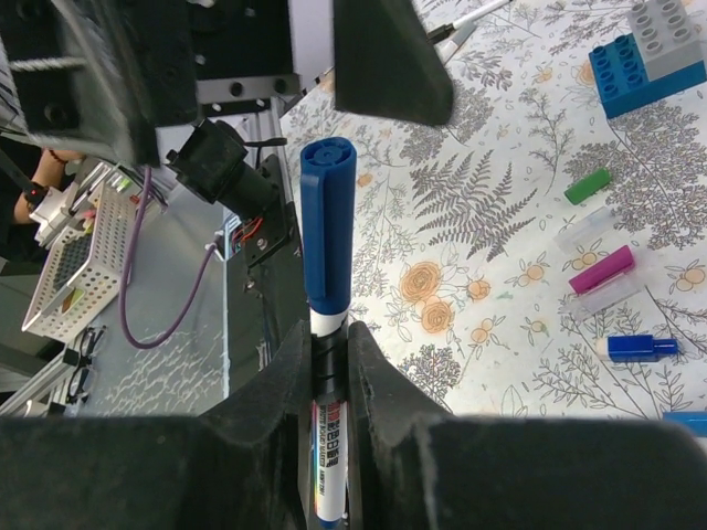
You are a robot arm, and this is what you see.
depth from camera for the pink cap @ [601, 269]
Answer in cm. 31.3cm
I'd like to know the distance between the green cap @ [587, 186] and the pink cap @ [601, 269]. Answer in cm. 7.4cm
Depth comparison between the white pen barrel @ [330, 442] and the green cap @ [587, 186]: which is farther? The green cap
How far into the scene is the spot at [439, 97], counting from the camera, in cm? 15.1cm
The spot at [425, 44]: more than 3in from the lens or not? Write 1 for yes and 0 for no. 1
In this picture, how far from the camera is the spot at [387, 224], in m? 0.480m
